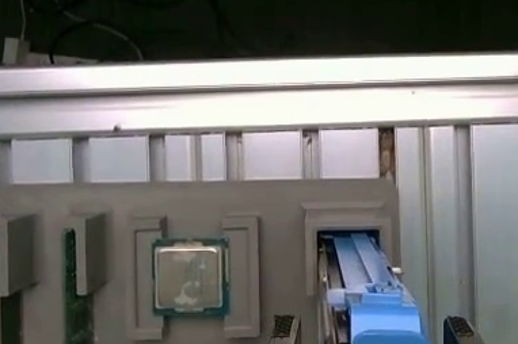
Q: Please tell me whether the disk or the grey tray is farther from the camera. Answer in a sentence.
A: Of the disk and the grey tray, the more remote from the camera is the grey tray.
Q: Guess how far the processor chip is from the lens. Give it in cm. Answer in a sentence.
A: From the look of it, the processor chip is 25.4 centimetres from the camera.
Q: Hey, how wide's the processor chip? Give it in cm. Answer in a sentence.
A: The estimated width of the processor chip is 3.6 centimetres.
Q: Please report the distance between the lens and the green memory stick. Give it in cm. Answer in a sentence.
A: The green memory stick lies at roughly 24.8 centimetres from the camera.
